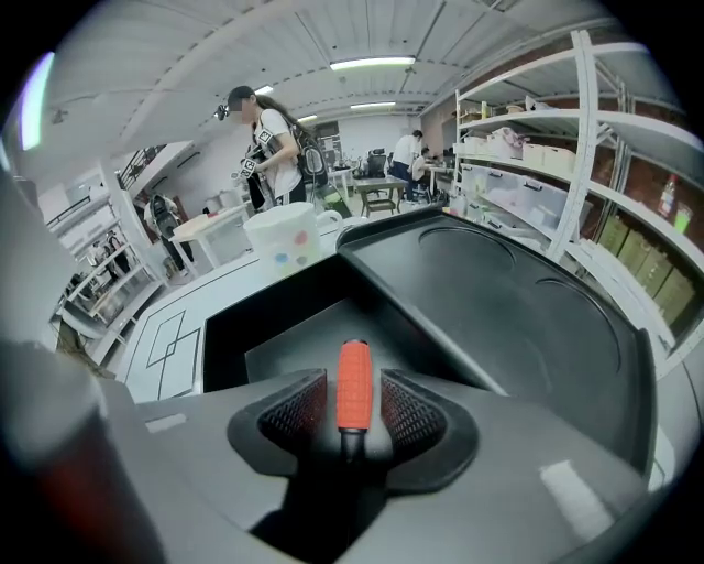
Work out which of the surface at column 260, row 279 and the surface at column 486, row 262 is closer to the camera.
Of the surface at column 260, row 279 and the surface at column 486, row 262, nearest the camera position is the surface at column 486, row 262.
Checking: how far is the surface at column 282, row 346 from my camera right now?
Looking through the camera, the surface at column 282, row 346 is about 14.8 centimeters away.
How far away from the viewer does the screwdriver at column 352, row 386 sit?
The distance from the camera to the screwdriver at column 352, row 386 is 9.2 centimeters.
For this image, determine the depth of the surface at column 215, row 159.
From the lens, the surface at column 215, row 159 is about 346.0 centimeters away.
